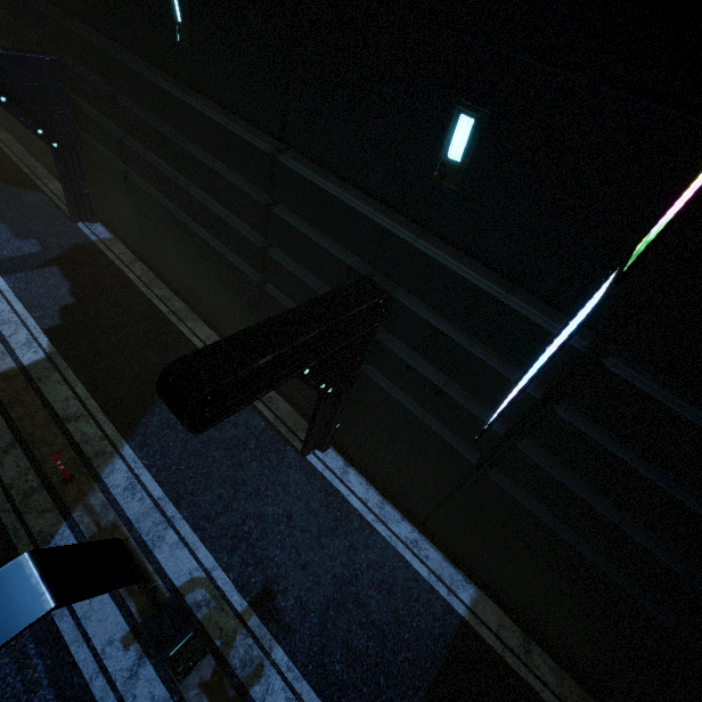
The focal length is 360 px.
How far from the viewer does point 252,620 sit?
21.5ft

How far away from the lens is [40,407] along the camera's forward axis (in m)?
8.20

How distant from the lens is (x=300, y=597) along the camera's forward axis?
6952mm

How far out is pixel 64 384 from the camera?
28.7ft

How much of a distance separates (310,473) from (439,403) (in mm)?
3996

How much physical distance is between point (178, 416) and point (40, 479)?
579 cm

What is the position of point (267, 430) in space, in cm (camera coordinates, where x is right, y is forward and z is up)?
(-211, 923, -199)

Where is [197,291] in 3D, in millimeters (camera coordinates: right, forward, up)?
(-4621, 11006, 1821)

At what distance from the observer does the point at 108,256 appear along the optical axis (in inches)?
484

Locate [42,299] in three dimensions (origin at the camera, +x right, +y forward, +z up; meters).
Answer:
(-8.74, 10.36, 1.48)

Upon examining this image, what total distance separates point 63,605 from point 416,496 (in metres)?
7.18

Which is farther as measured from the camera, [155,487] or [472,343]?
[155,487]

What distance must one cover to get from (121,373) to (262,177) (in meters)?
6.22

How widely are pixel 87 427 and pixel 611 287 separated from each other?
980 cm

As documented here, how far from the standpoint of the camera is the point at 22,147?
1583 cm

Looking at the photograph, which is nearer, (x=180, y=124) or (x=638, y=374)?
(x=638, y=374)

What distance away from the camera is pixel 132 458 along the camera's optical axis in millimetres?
7957

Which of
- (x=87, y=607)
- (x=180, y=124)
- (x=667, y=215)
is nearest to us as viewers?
(x=667, y=215)

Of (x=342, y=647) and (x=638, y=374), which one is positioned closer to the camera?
(x=638, y=374)

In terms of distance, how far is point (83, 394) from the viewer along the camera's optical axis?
8.68 metres

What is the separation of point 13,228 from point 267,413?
36.0ft

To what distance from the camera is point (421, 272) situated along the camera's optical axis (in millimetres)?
5464

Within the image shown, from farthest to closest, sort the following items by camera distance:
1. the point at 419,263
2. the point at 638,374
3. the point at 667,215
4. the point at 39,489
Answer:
the point at 39,489 → the point at 419,263 → the point at 638,374 → the point at 667,215
